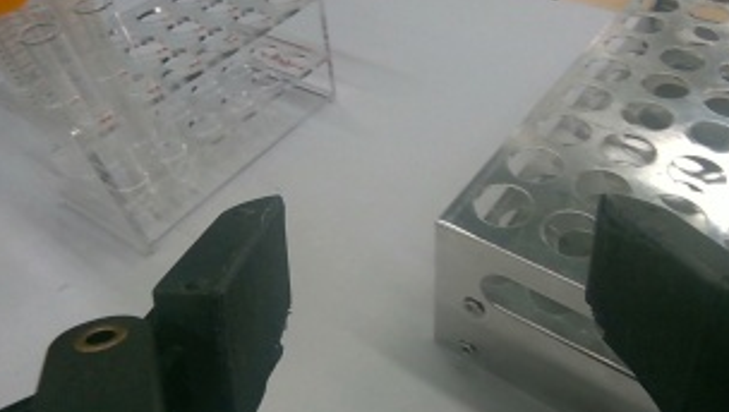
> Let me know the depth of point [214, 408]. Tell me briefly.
The depth of point [214, 408] is 7.3 cm.
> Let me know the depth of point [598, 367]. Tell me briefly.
The depth of point [598, 367] is 15.7 cm.
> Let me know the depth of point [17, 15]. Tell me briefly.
The depth of point [17, 15] is 21.2 cm.
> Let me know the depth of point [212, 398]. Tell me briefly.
The depth of point [212, 398] is 7.3 cm.
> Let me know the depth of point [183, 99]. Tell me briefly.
The depth of point [183, 99] is 25.1 cm.
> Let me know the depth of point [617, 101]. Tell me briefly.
The depth of point [617, 101] is 19.8 cm.
